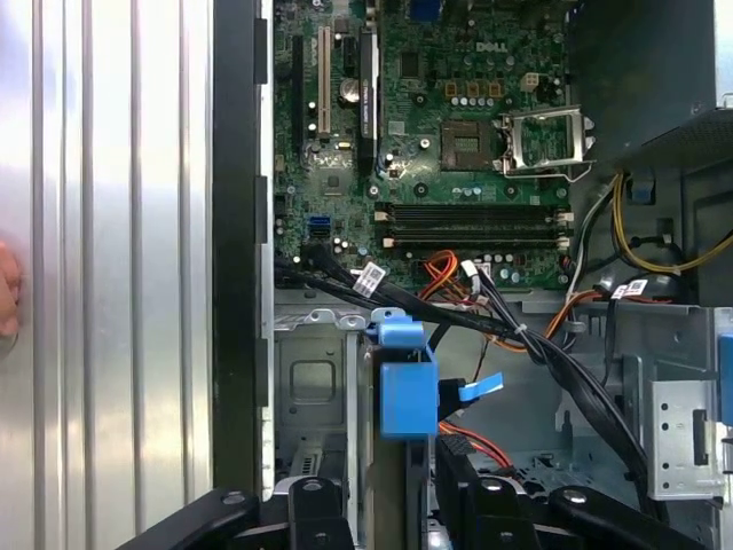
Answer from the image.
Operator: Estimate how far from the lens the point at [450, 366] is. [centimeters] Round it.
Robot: About 39 cm.
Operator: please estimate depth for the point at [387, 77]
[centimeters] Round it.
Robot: About 37 cm.
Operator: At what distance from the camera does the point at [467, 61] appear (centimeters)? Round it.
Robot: About 37 cm.
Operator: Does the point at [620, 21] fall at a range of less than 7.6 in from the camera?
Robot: Nope.
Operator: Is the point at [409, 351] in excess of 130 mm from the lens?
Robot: Yep.
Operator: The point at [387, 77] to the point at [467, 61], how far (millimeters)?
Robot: About 67 mm.
